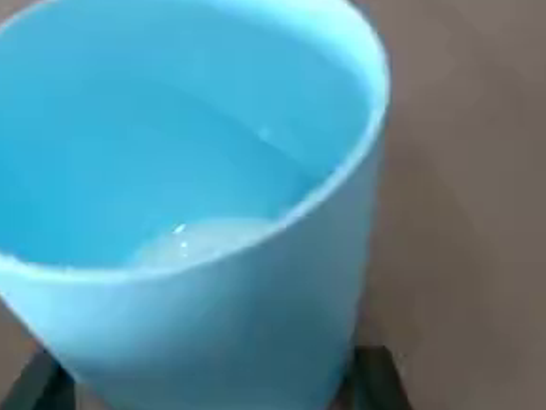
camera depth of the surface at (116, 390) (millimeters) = 126
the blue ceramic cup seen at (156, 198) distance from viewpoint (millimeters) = 172
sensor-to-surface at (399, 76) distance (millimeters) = 238
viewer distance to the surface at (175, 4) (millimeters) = 140
